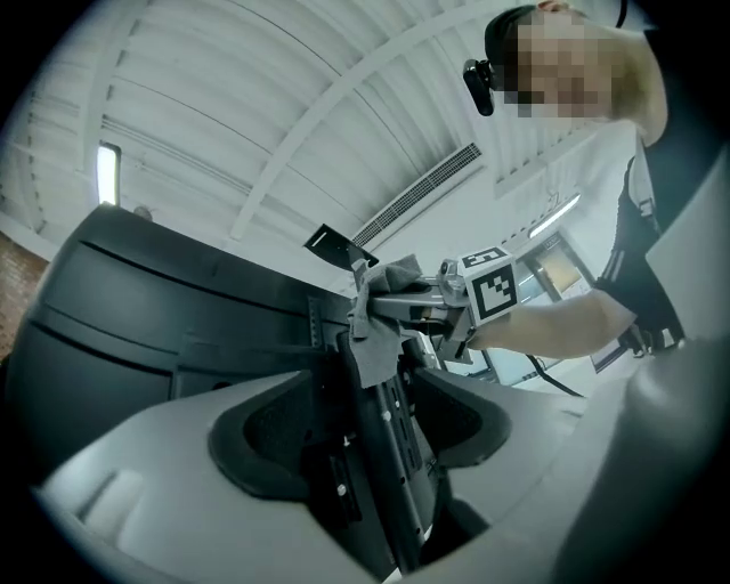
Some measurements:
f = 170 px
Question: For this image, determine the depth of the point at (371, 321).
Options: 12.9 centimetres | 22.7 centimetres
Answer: 22.7 centimetres

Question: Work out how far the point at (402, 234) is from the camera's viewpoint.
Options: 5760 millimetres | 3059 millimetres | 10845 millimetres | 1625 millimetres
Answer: 1625 millimetres

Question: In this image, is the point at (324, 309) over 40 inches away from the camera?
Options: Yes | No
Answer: No

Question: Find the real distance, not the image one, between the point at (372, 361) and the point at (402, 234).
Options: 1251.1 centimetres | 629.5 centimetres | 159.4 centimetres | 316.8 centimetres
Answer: 159.4 centimetres

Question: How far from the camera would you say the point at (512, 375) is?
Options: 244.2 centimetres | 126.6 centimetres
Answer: 244.2 centimetres

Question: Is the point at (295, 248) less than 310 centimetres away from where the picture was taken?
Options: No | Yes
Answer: Yes

